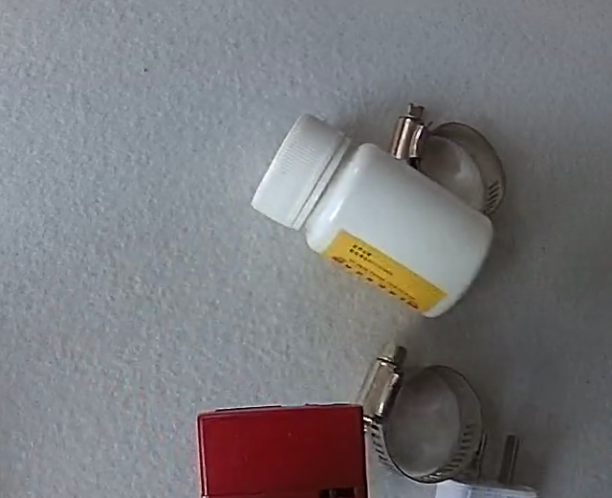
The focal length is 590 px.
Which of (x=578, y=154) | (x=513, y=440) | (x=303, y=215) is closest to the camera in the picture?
(x=303, y=215)

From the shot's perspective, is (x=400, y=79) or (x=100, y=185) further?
(x=400, y=79)

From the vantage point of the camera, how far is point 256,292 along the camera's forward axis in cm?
19.8

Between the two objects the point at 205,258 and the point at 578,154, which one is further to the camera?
the point at 578,154

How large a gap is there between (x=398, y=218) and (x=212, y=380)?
0.259 ft

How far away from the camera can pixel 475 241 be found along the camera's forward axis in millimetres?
181

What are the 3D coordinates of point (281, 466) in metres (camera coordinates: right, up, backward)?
(-0.005, -0.042, -0.108)

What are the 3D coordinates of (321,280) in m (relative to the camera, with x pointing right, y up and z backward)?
(0.005, -0.011, -0.204)

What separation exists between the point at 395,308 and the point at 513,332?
51mm

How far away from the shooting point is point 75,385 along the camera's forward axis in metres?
0.177

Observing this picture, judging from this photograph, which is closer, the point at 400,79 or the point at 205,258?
the point at 205,258

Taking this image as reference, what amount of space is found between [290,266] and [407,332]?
0.158 feet

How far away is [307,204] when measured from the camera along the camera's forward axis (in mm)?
178

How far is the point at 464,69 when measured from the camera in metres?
0.242

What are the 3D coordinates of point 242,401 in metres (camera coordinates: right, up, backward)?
(-0.021, -0.050, -0.188)

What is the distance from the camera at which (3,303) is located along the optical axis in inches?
6.98

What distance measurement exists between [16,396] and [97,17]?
5.69 inches

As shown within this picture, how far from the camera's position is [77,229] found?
18.9cm

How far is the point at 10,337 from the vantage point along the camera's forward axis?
0.575 ft

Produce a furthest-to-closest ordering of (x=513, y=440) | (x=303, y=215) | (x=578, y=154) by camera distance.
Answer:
(x=578, y=154) > (x=513, y=440) > (x=303, y=215)

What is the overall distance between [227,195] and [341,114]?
0.055 m

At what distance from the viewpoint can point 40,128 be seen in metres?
0.194

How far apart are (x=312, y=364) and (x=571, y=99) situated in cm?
17.7
